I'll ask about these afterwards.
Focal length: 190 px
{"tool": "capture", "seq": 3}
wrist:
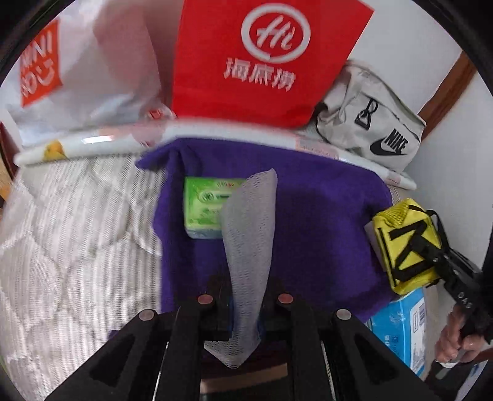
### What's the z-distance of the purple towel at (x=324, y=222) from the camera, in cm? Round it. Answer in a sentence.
It's roughly 23 centimeters from the lens.

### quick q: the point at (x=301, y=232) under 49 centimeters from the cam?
yes

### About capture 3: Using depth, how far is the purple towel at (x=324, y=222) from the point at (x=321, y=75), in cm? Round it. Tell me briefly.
Approximately 21 centimeters.

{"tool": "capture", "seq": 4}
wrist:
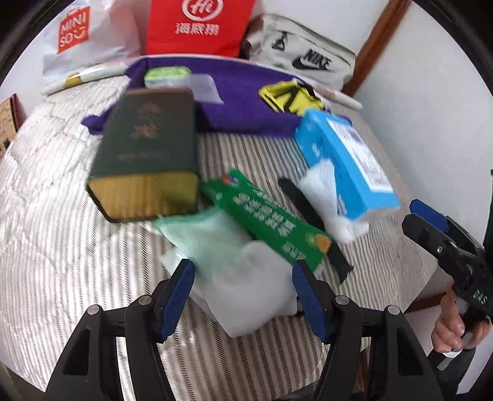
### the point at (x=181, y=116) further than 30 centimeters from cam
no

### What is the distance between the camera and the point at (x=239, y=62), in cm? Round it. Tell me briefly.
Depth: 30 centimeters.

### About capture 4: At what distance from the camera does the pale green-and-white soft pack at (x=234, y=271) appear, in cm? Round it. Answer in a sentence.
It's 12 centimeters away.

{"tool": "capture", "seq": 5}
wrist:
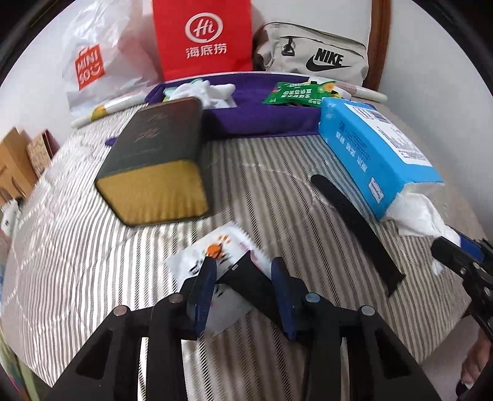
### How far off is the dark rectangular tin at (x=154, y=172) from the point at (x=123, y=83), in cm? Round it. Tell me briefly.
Approximately 39 centimeters.

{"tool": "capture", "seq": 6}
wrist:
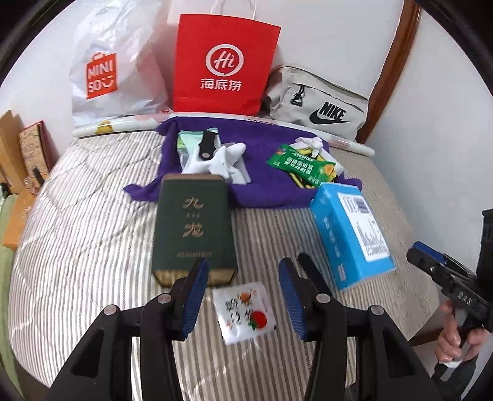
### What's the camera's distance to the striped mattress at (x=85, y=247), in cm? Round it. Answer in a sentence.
The depth is 19 centimeters.

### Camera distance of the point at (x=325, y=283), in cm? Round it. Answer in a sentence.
Its depth is about 23 centimeters.

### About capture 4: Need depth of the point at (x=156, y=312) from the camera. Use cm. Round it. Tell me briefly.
6 centimeters or so.

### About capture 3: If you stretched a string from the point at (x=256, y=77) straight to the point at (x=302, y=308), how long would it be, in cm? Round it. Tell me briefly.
26 centimeters or so.

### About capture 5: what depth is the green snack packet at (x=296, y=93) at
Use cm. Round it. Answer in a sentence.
That's 24 centimeters.

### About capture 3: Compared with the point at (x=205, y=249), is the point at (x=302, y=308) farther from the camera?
no

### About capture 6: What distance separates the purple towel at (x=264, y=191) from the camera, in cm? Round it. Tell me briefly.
Estimated at 27 centimeters.

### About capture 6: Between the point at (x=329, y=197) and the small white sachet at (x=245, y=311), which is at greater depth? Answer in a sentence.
It's the point at (x=329, y=197).

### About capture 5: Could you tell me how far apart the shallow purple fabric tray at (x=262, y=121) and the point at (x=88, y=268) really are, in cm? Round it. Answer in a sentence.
That's roughly 24 centimeters.

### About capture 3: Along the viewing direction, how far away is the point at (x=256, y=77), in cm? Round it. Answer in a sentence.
It's roughly 20 centimeters from the lens.

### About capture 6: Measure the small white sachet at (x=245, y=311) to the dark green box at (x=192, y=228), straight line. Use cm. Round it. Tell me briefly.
Best guess: 11 centimeters.

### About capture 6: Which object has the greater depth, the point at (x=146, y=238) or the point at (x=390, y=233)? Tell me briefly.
Probably the point at (x=390, y=233).

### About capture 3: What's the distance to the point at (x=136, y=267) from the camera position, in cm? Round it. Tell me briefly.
Roughly 15 centimeters.

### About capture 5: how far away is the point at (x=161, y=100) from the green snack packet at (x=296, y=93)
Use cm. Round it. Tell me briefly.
Estimated: 22 centimeters.

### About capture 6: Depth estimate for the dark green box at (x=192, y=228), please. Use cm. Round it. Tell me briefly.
About 17 centimeters from the camera.

